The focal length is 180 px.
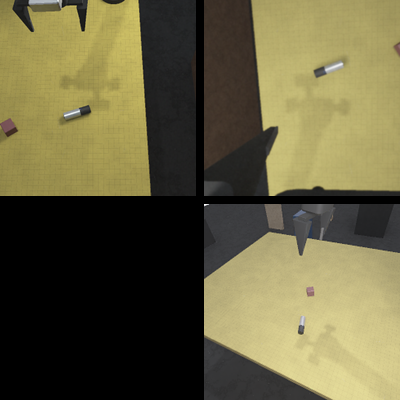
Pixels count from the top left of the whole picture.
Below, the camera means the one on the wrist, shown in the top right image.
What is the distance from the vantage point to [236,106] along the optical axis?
3.322 ft

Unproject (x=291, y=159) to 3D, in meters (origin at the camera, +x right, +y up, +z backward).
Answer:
(-0.026, -0.164, -0.502)

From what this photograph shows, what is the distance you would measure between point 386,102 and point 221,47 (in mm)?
783

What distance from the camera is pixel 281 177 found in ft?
1.70

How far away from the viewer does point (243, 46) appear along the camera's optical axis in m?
1.09

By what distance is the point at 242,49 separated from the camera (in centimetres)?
108.4

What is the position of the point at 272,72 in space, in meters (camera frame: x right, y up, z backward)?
(-0.073, 0.064, -0.465)

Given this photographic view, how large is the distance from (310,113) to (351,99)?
4.29 inches

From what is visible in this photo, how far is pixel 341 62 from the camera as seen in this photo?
41.1cm

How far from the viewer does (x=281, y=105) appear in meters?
0.48

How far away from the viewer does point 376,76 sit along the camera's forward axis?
42.3 centimetres

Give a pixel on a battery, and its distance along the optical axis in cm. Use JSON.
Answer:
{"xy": [328, 69], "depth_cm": 41.8}

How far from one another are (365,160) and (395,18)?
0.35 meters

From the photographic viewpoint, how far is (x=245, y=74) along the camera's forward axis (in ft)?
3.67
